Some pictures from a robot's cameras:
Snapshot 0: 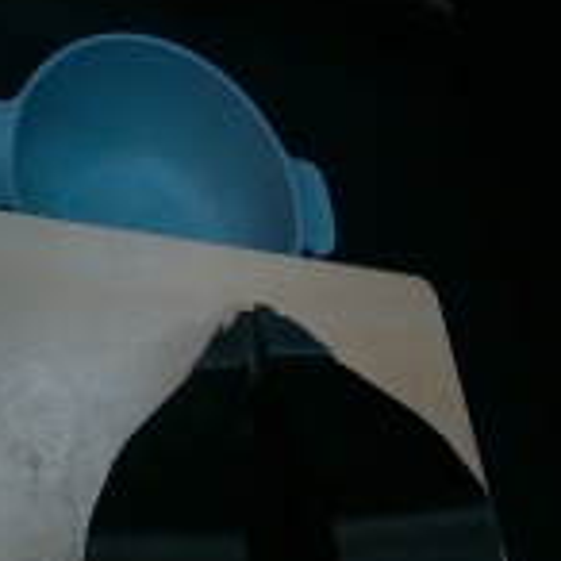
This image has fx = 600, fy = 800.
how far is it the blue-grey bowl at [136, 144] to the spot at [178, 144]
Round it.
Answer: about 2 centimetres
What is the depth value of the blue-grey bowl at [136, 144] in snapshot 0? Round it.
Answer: about 26 centimetres
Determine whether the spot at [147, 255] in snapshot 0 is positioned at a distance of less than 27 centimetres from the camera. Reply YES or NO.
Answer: YES
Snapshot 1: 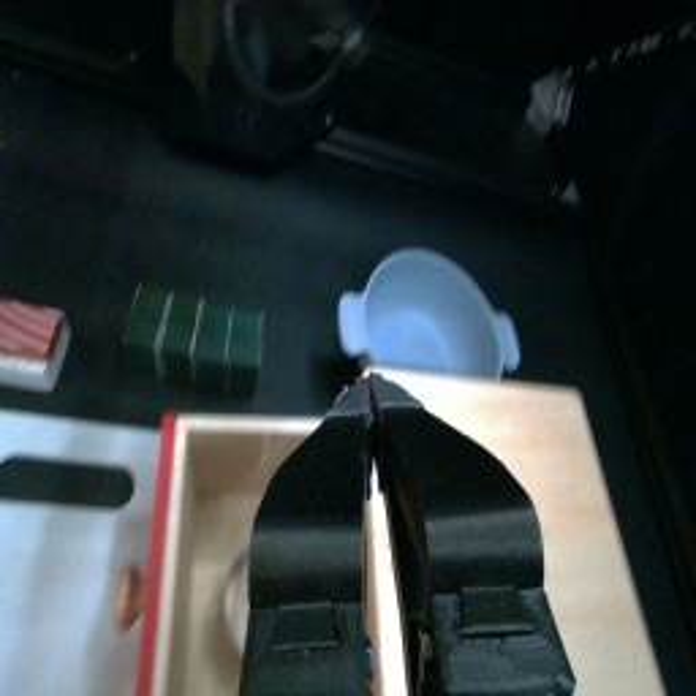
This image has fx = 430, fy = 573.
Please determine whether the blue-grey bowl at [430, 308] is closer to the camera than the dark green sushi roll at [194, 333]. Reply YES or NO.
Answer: NO
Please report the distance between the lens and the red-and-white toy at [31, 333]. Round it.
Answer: about 25 centimetres
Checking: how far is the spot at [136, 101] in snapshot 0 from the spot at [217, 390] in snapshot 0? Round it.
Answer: about 17 centimetres
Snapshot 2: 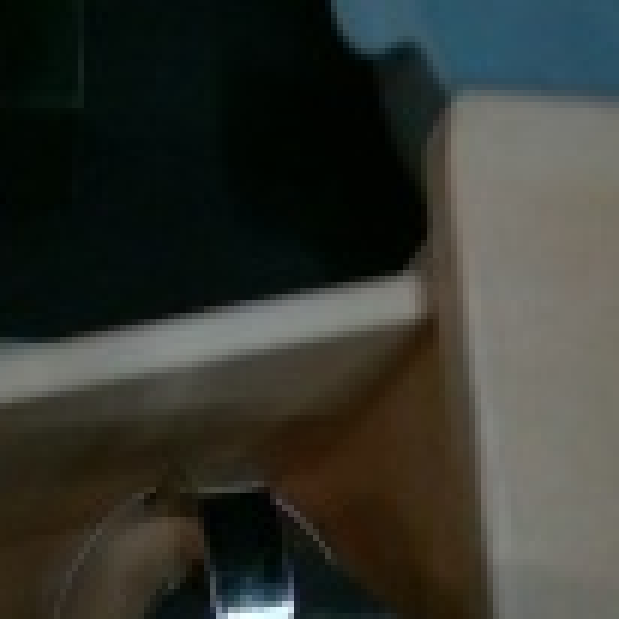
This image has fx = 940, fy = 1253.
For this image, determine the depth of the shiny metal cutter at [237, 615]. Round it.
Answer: about 11 centimetres
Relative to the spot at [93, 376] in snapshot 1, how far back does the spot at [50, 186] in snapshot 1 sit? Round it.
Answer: about 5 centimetres
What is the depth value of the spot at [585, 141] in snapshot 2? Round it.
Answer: about 15 centimetres
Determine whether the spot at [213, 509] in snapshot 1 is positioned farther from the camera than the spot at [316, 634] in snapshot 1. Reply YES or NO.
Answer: YES
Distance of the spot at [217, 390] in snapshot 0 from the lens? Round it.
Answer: about 11 centimetres
